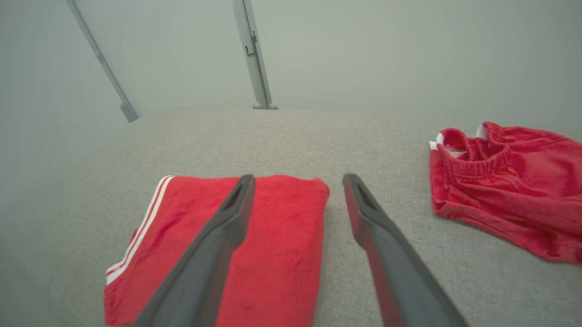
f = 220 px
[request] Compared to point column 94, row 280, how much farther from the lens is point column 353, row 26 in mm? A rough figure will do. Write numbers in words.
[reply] Three hundred forty-eight millimetres
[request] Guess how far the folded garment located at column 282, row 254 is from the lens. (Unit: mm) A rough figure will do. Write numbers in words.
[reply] One hundred seventy-three millimetres
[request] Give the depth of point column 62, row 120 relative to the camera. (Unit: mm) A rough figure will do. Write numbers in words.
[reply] One thousand eighteen millimetres
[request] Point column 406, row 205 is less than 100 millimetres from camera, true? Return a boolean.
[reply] False
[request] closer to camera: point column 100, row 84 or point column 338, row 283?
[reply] Point column 338, row 283
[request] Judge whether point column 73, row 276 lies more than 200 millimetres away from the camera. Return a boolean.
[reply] True
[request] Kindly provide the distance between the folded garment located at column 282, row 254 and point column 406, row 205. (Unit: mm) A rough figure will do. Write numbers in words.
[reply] One hundred forty millimetres
